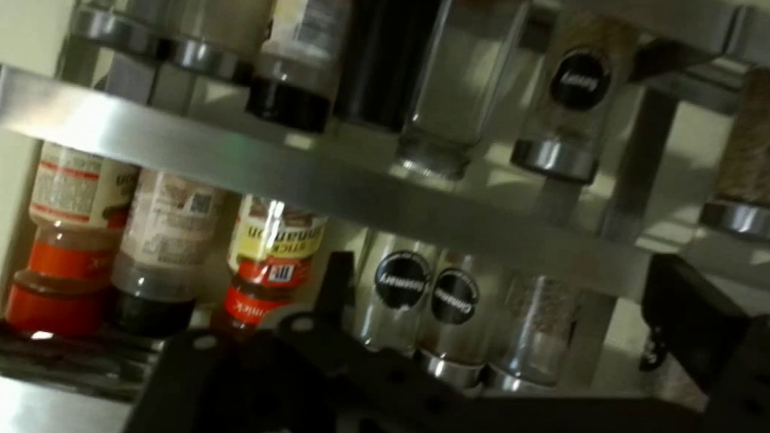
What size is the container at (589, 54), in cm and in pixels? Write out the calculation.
True span ≈ 8.0 cm
Edge pixels: (549, 175), (603, 16)
Span in the image = sqrt((603 - 549)^2 + (175 - 16)^2) = 168 px
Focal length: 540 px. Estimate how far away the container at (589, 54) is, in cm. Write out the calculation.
Depth = focal length * true span / span in the image = 540 * 8.0 / 168 = 25.7 cm
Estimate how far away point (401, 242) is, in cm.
29.6
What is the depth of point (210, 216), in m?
0.273
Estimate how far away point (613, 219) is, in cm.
34.8
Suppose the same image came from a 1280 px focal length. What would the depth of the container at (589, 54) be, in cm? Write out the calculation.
Depth = focal length * true span / span in the image = 1280 * 8.0 / 168 = 61.0 cm
